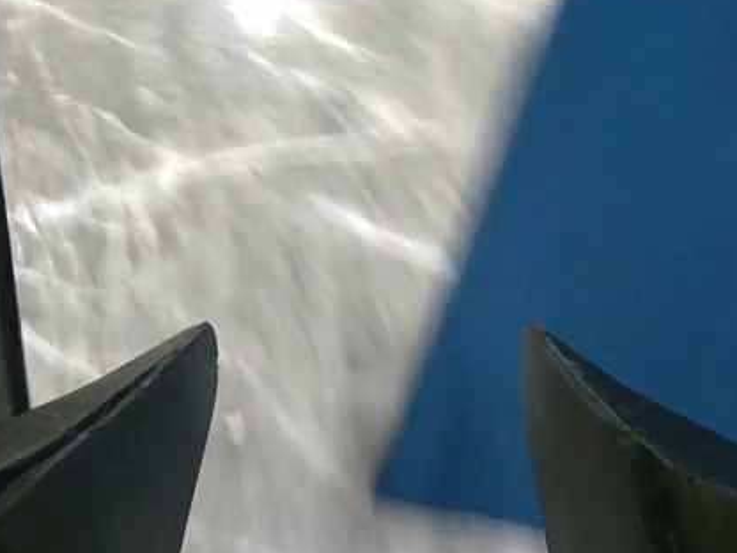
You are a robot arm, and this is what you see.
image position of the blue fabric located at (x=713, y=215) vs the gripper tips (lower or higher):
higher
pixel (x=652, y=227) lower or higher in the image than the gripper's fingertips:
higher
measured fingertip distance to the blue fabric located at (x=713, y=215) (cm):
12.7
